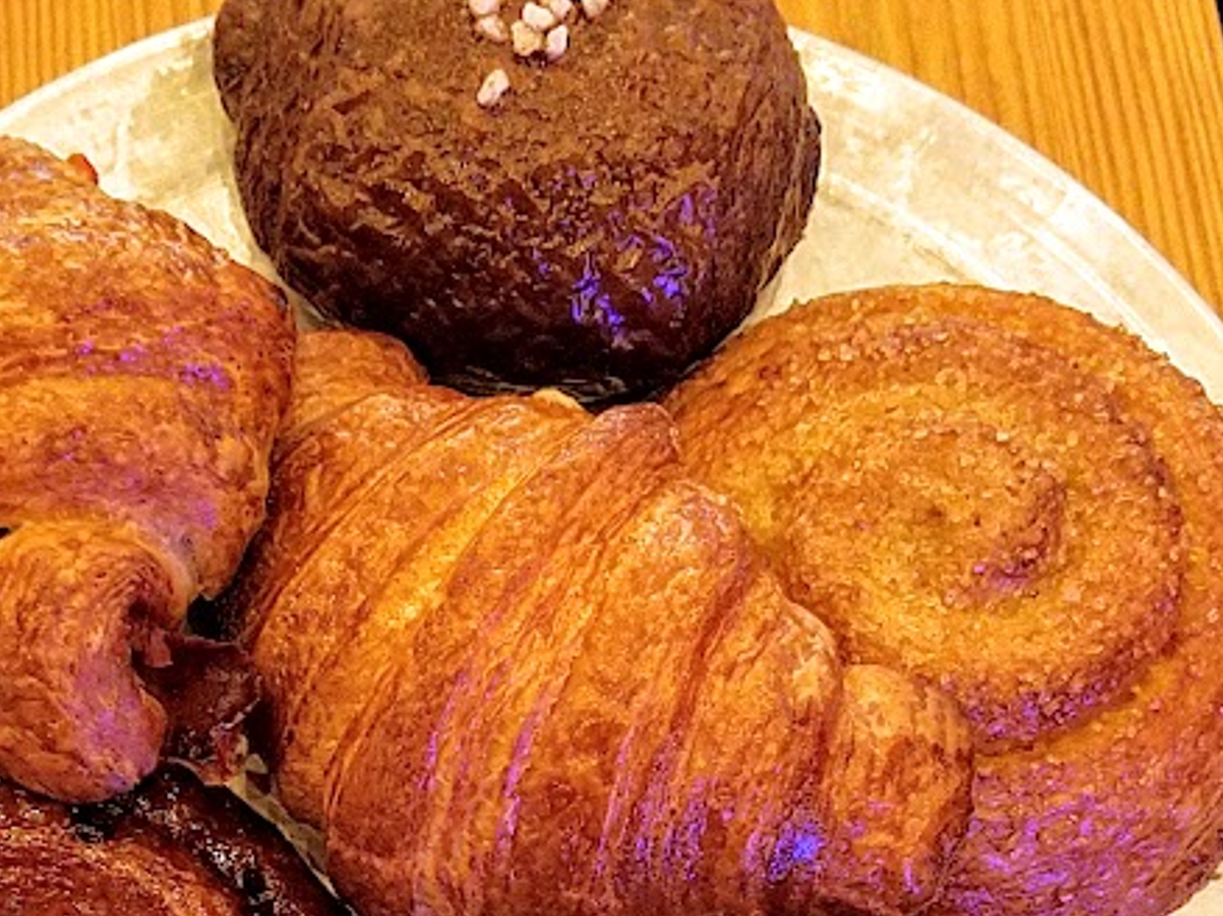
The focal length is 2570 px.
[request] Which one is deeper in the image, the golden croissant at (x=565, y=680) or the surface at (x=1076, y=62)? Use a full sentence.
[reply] Of the surface at (x=1076, y=62) and the golden croissant at (x=565, y=680), the more remote from the camera is the surface at (x=1076, y=62).
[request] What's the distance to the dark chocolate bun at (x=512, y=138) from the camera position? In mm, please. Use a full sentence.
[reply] The z-distance from the camera to the dark chocolate bun at (x=512, y=138) is 435 mm.
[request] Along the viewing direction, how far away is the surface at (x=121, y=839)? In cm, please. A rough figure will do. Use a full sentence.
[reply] The distance from the camera to the surface at (x=121, y=839) is 42 cm.
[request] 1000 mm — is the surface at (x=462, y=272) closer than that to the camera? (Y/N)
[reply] Y
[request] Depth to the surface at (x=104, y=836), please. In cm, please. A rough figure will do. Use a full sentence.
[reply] The z-distance from the camera to the surface at (x=104, y=836) is 42 cm.
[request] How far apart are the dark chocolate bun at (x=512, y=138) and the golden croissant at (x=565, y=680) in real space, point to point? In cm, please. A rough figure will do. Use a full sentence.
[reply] As the crow flies, the dark chocolate bun at (x=512, y=138) to the golden croissant at (x=565, y=680) is 10 cm.
